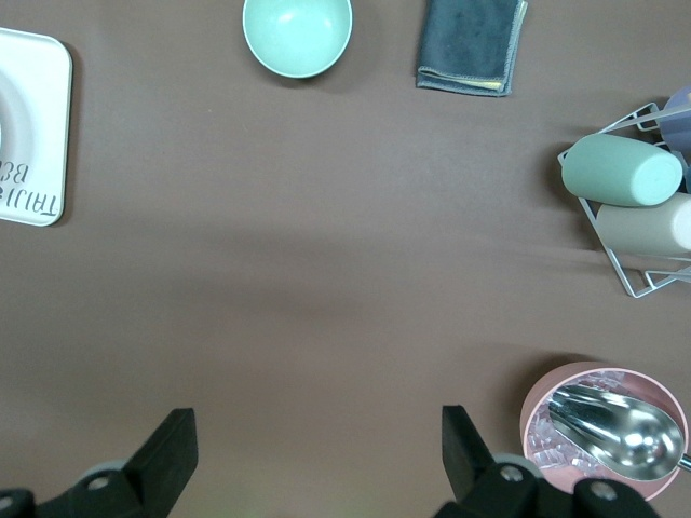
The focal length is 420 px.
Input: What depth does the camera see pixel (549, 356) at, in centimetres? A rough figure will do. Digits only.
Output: 60
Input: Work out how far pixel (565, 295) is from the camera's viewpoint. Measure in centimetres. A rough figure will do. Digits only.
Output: 59
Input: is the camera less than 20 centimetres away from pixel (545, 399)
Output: nope
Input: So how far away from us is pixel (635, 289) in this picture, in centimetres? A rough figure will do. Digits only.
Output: 58
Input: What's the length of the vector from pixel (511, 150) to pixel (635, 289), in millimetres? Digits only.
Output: 261
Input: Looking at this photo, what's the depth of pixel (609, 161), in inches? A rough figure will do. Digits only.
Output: 17
